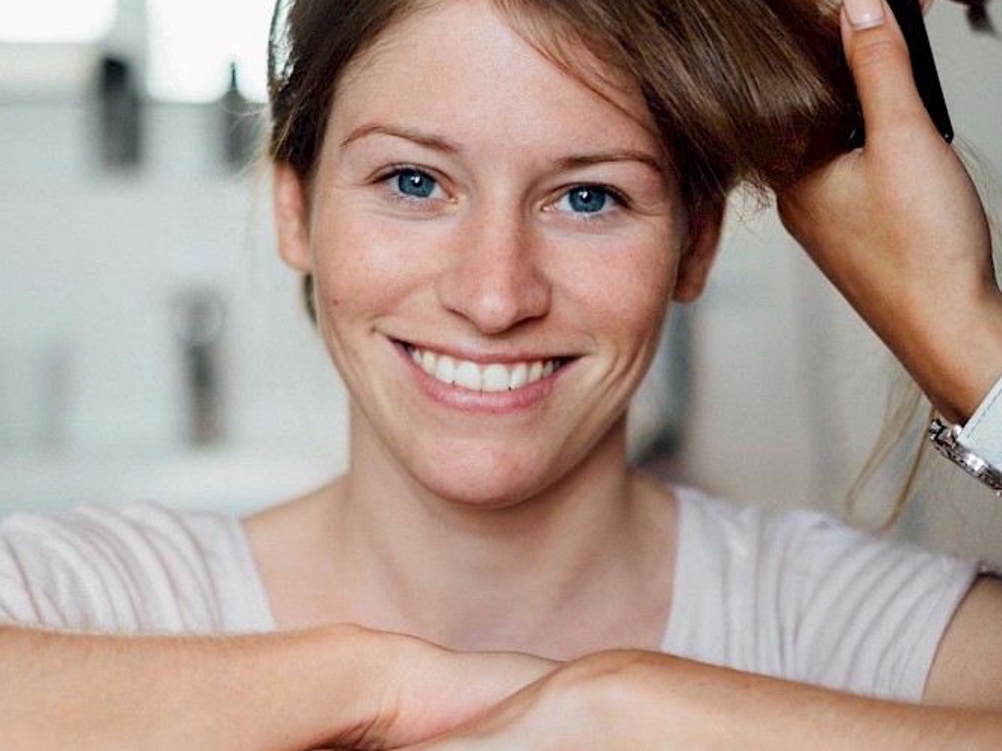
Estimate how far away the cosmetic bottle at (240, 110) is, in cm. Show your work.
Opposite edges: (235, 63), (237, 171)
Real size ≈ 19.6 cm
Apparent size = √((237 - 235)² + (171 - 63)²) = 108 px
Focal length ≈ 1410 px
Distance from the camera = focal length × real size / apparent size = 1410 × 19.6 / 108 = 255.9 cm
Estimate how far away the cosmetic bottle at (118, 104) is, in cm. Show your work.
Opposite edges: (115, 54), (121, 170)
Real size ≈ 20.9 cm
Apparent size = √((121 - 115)² + (170 - 54)²) = 116 px
Distance from the camera = focal length × real size / apparent size = 1410 × 20.9 / 116 = 254.0 cm
